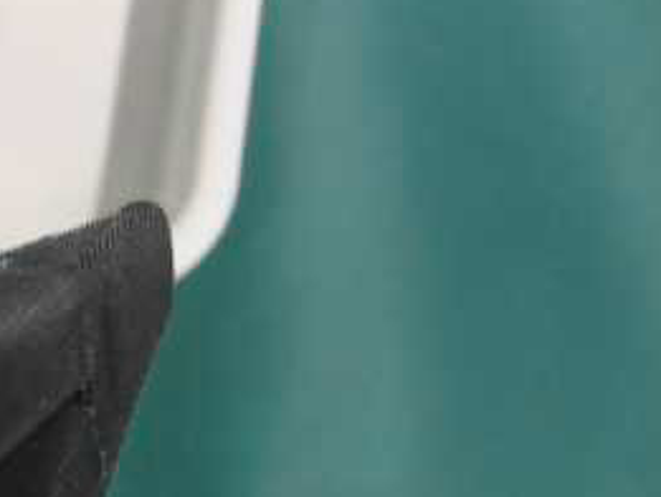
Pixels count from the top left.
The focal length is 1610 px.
What's the length of the vector from point 520,97 to point 477,62 in millimeters? Number only. -> 16
Q: distance between point 642,290 and point 606,11 in millimeters? Number only. -> 80
Checking: how far is point 102,199 from my camera right now in millimeters? Number only. -> 438
How far is point 535,409 from where the picture was taken in millimeters? Number only. -> 416
For this image, determine the depth of point 642,290. (Unit: millimeters) Number only. -> 423
Point 654,429 from point 102,199, distance in millimeters? Number only. -> 159
For this image, determine the depth of point 520,97. (Unit: millimeters) Number only. -> 438
What's the range from the camera to point 654,429 in millimeters? Number only. -> 413
